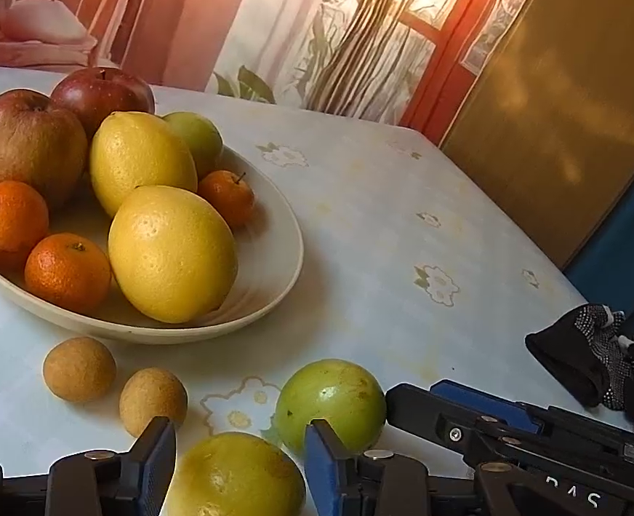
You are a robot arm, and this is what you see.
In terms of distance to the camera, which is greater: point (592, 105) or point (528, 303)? Point (592, 105).
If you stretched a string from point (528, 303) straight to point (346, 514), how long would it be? 38cm.
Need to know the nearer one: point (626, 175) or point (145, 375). Point (145, 375).
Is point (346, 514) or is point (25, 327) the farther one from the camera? Point (25, 327).
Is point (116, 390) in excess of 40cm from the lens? No.
